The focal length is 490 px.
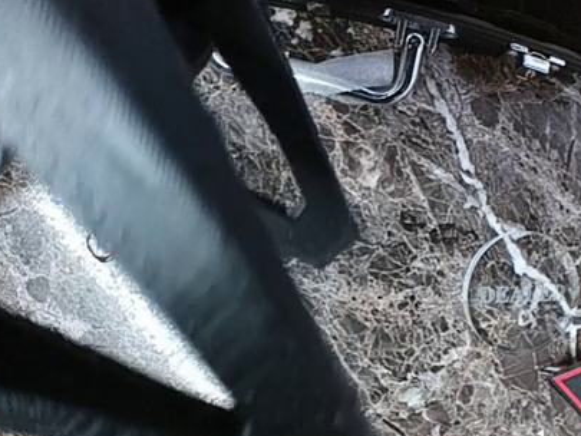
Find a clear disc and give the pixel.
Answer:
(522, 291)

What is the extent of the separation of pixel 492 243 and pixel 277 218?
144 mm

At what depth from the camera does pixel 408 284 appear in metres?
0.23

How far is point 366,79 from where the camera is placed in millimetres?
219

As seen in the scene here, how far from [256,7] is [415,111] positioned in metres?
0.14

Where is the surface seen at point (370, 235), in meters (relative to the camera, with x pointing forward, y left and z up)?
(0.232, -0.038, -0.008)

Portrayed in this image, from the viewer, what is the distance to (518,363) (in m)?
0.22

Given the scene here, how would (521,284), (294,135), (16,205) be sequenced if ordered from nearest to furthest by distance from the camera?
(294,135)
(521,284)
(16,205)

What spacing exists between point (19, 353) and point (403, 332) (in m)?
0.20

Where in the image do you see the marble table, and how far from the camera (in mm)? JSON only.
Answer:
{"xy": [443, 165], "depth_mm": 228}

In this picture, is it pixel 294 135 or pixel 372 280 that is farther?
pixel 372 280

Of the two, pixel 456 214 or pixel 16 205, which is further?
pixel 16 205

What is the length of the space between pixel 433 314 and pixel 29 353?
20.6 cm

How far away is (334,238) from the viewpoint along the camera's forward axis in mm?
123

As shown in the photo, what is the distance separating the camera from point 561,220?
222 millimetres

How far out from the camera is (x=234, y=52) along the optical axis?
112mm

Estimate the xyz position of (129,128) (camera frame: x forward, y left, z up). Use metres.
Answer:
(0.032, 0.011, 0.006)

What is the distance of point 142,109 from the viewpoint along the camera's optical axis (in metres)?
0.03

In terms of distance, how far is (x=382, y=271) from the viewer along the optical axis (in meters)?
0.23
